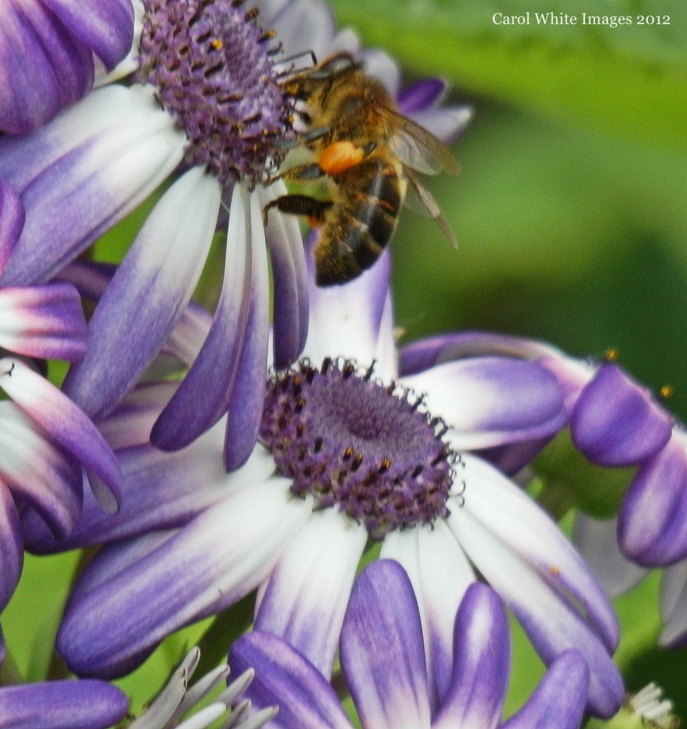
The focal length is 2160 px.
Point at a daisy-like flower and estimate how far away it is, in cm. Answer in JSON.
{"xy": [338, 505], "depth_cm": 12.4}
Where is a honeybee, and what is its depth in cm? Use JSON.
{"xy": [358, 167], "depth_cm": 12.9}
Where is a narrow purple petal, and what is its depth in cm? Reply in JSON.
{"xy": [250, 355], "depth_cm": 11.5}
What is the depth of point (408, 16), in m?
0.15
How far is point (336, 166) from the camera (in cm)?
12.8
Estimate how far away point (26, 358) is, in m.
0.11
